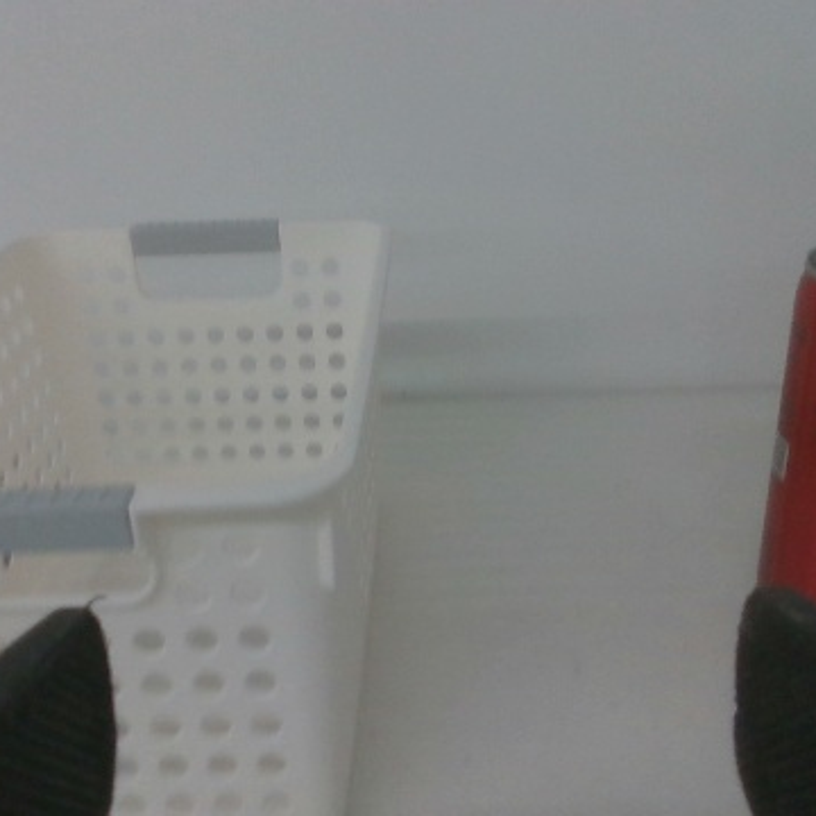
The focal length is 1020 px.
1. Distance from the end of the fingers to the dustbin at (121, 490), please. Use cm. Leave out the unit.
15.0
